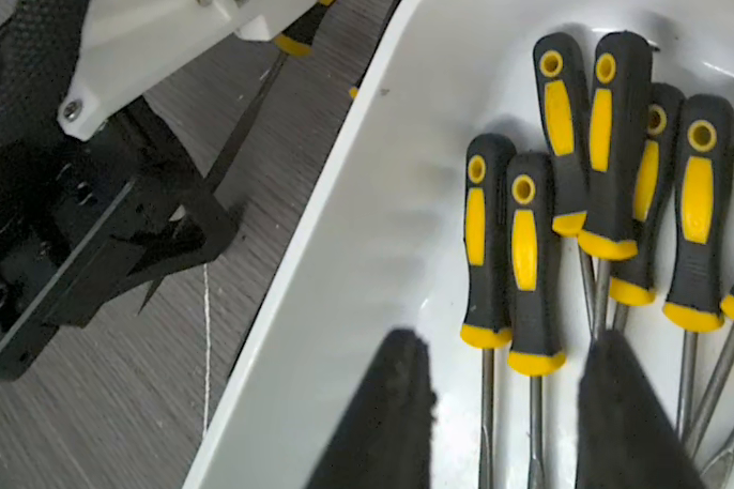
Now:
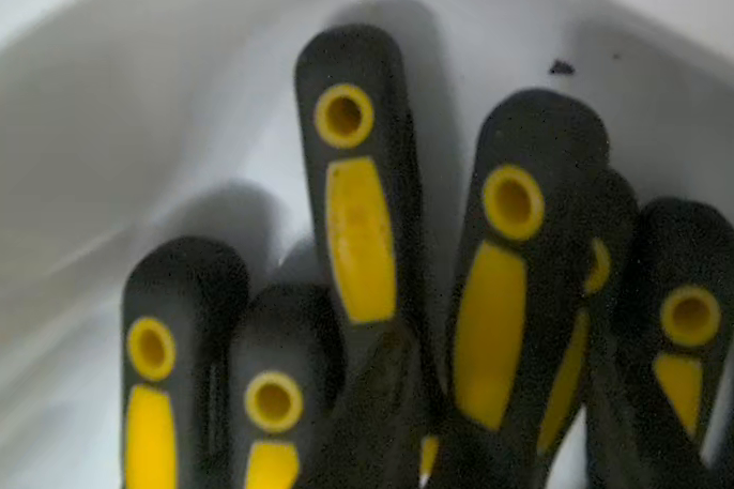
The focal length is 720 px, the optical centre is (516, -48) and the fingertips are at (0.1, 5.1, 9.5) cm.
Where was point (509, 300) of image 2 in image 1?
[605, 110]
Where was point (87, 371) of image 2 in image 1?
[450, 197]
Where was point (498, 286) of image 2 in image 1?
[601, 104]
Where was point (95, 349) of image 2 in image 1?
[454, 185]
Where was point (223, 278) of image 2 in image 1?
[506, 146]
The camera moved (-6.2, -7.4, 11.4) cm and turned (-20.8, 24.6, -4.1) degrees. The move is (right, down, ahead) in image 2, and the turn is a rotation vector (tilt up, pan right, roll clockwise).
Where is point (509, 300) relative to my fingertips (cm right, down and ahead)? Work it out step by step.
In image 1: (605, 110)
Lens distortion: small
Corrected for the turn = (605, 110) rotated by (20.8, -24.6, 4.1) degrees = (283, -163)
Parallax in y = -163 - 300 = -463 px
Pixels from centre = -163 - (-48) = -115 px
Depth = (focal length * move down - pixels from centre * move ahead) / parallax = (720 * (-7.4) - (-115) * 11.4) / (-463) = (-5328 - (-1311)) / (-463) = -4017 / (-463) = 8.7 cm
Right of the camera: about -0.1 cm
Down from the camera: about 3.9 cm
Offset = (right, down, depth) - fingertips = (-0.1, 3.9, 8.7) - (0.1, 5.1, 9.5) = (-0.2, -1.2, -0.8) cm
Is that point where the fingertips would close? maybe
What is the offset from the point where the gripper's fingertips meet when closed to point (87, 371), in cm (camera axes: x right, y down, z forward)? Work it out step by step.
In image 1: (450, 197)
Lens distortion: small
Corrected for the turn = (450, 197) rotated by (20.8, -24.6, 4.1) degrees = (104, -80)
Parallax in y = -80 - 371 = -451 px
Pixels from centre = -80 - (-48) = -32 px
Depth = (focal length * move down - pixels from centre * move ahead) / parallax = (720 * (-7.4) - (-32) * 11.4) / (-451) = (-5328 - (-364.8)) / (-451) = -4963.2 / (-451) = 11.0 cm
Right of the camera: about -6.6 cm
Down from the camera: about 6.0 cm
Offset = (right, down, depth) - fingertips = (-6.6, 6.0, 11.0) - (0.1, 5.1, 9.5) = (-6.7, 0.9, 1.5) cm
Is that point where the fingertips would close? no
